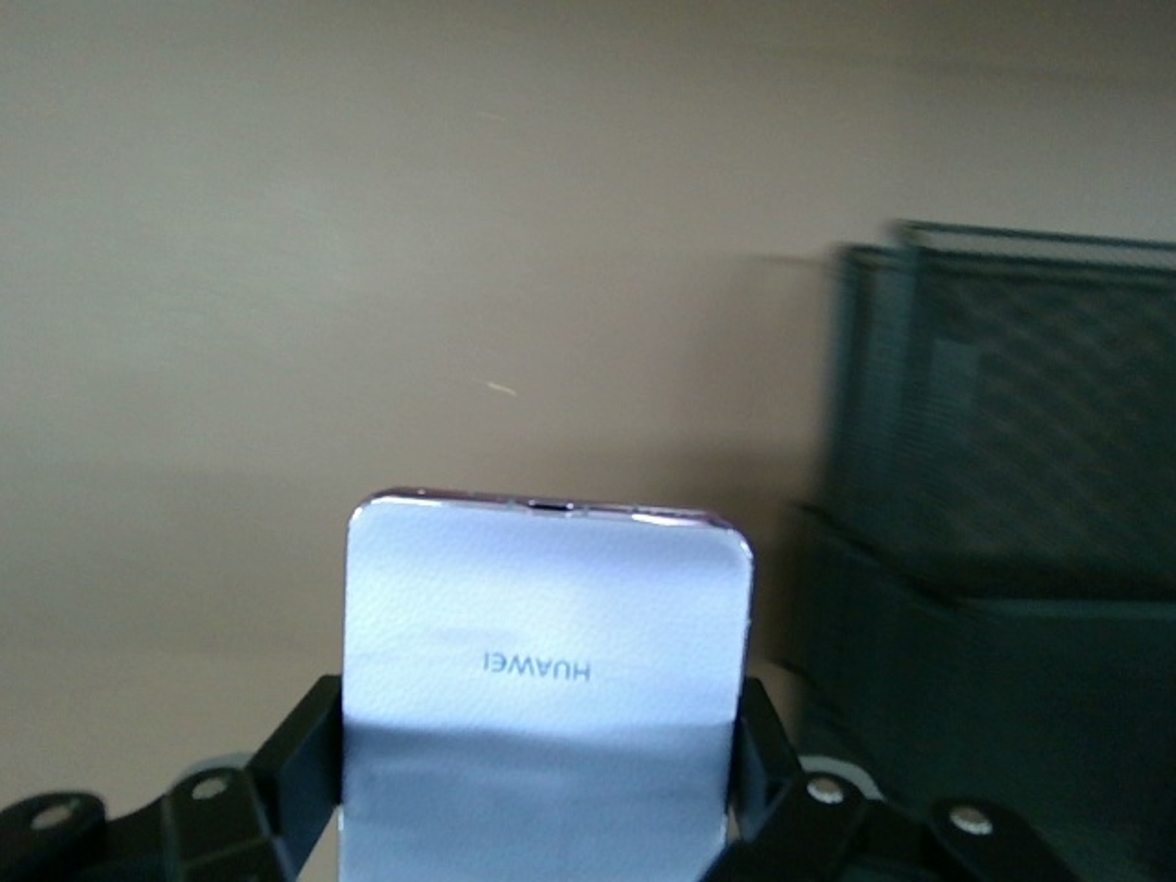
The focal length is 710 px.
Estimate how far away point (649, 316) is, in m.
0.36
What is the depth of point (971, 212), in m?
0.36
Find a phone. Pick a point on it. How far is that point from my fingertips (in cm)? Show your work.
Where the fingertips would meet: at (545, 702), depth ≈ 16.4 cm
Phone: at (548, 680), depth ≈ 13.0 cm
Forward = object depth - fingertip depth = 13.0 - 16.4 = -3.4 cm
Right of the fingertips ≈ 0.3 cm
Down from the fingertips ≈ -1.6 cm
Straight-line distance = √(forward² + right² + down²) = √((-3.4)² + 0.3² + (-1.6)²) = 3.8 cm
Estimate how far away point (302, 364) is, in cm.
35.8
